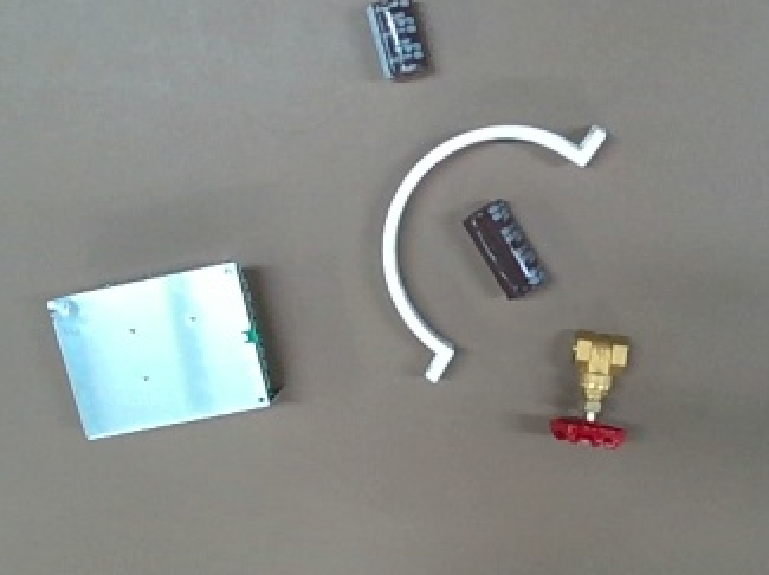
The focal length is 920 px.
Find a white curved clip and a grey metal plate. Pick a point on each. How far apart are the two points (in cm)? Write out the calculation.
White curved clip: pixel (580, 154), depth ≈ 58.8 cm
Grey metal plate: pixel (159, 351), depth ≈ 60.5 cm
Gap in the image plane ≈ 30.3 cm
Depth gap = 60.5 − 58.8 = 1.7 cm
Total distance = √(gap in the image plane² + depth gap²) = √(30.3² + 1.7²) = 30.3 cm
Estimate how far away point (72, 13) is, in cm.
60.3
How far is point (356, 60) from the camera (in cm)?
60.3
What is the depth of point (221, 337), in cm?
60.2
